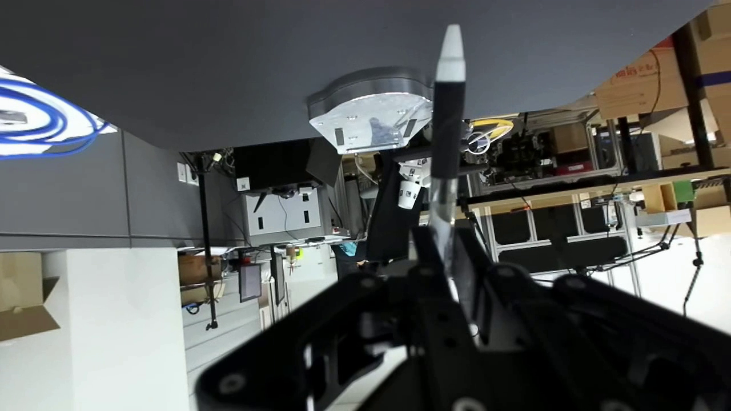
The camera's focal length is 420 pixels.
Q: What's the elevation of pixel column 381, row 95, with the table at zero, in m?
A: 0.017
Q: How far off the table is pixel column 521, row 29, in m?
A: 0.000
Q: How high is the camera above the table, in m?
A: 0.223
